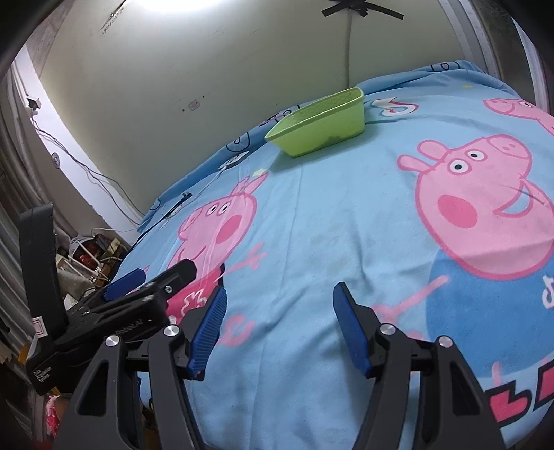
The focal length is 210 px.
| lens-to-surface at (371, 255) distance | 5.4 inches |
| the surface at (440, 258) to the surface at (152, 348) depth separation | 1.6 inches |
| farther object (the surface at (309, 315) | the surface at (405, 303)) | the surface at (309, 315) |
